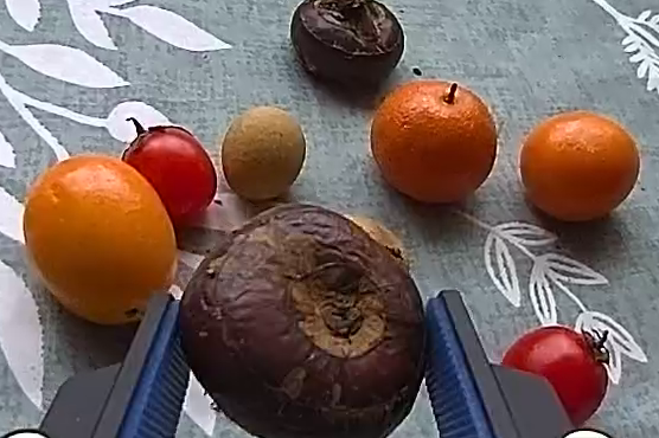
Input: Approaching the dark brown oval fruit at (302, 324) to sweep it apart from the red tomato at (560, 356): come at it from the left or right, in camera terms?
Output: right
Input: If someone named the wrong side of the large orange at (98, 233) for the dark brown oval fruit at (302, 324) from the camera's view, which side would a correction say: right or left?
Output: right
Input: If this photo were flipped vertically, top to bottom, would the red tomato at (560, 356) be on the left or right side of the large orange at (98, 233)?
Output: right
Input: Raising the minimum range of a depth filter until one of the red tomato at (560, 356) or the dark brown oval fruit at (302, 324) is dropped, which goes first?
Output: the dark brown oval fruit
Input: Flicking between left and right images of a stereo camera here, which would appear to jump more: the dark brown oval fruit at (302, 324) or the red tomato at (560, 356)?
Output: the dark brown oval fruit
